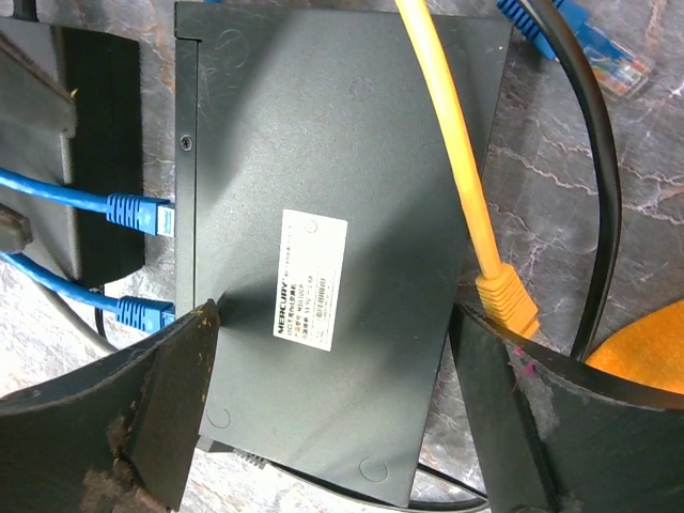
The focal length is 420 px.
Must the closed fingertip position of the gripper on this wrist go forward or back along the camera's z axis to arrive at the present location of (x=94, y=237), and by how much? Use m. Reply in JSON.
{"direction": "forward", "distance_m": 0.029}

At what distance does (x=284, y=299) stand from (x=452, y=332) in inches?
2.38

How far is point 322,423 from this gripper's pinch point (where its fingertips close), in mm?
39

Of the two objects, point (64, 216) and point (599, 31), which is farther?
point (64, 216)

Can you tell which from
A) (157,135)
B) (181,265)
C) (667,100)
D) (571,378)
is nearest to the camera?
(571,378)

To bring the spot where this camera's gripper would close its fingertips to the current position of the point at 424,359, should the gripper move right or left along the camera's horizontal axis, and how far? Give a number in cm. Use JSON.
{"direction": "right", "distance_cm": 2.8}

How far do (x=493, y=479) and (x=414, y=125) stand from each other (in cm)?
9.7

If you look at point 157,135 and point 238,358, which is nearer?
point 238,358

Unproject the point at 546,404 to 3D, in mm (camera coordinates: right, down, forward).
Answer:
(41, 29, 82)

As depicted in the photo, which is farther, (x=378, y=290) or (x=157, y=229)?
(x=157, y=229)

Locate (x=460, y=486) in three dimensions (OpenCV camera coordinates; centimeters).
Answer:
(5.2, 9.9, 18.0)

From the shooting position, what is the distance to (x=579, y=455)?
2.80 inches

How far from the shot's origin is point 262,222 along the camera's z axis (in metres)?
0.137

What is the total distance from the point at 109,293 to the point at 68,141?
101mm

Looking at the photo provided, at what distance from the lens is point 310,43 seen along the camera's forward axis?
117 millimetres

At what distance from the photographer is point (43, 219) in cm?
17.5

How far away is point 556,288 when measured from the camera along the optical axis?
14.1cm

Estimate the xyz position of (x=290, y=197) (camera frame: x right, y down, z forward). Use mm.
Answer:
(-16, -19, 132)

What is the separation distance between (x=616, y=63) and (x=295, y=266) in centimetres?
11.0

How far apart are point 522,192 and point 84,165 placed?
0.163 meters

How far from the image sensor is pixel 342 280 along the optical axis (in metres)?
0.133

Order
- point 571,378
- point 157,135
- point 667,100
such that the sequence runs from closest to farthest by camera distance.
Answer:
point 571,378 → point 667,100 → point 157,135

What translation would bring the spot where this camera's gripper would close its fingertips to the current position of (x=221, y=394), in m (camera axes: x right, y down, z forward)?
(-0.043, 0.032, 0.011)

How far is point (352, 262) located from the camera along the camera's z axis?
0.130 meters

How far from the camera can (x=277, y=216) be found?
13.5 cm

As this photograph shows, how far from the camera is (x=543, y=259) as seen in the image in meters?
0.139

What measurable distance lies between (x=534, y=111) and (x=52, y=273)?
0.197 meters
